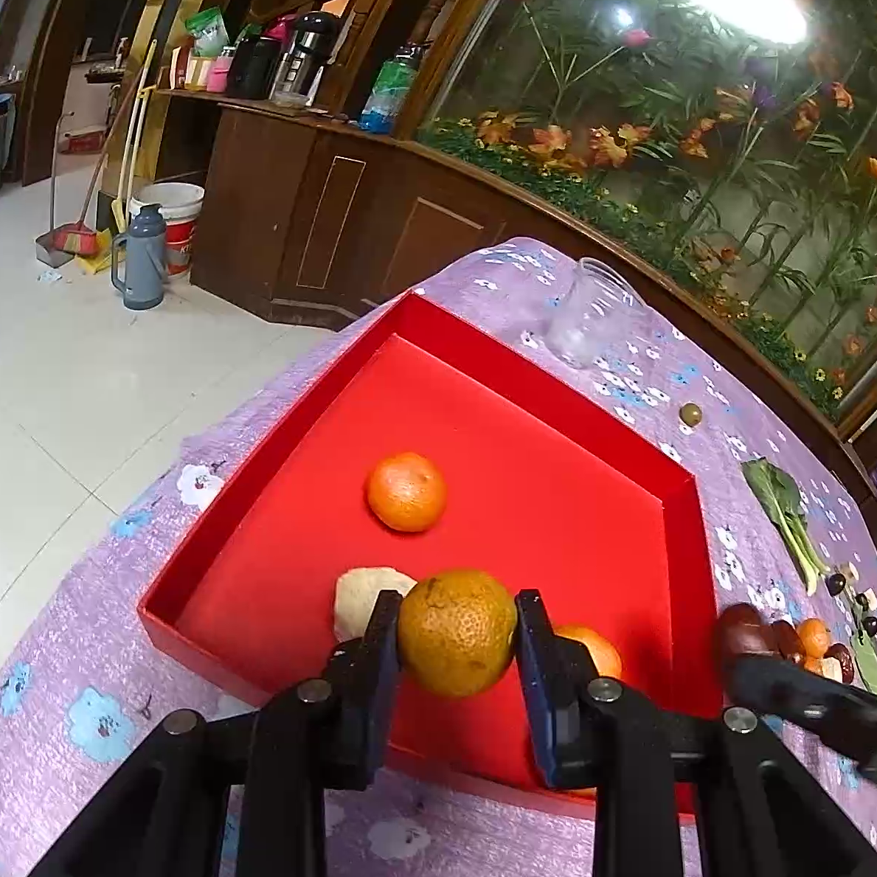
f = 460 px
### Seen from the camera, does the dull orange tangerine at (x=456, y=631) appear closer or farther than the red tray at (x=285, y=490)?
closer

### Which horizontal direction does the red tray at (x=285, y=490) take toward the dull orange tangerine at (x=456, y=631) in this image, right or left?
right

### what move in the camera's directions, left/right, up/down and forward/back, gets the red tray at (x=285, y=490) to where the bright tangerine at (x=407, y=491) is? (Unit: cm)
right: 5.2 cm, down: 0.0 cm, forward: 0.0 cm

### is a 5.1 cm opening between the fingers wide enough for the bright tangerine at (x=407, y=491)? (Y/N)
Y

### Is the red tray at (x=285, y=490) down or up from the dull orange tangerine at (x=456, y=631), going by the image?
up

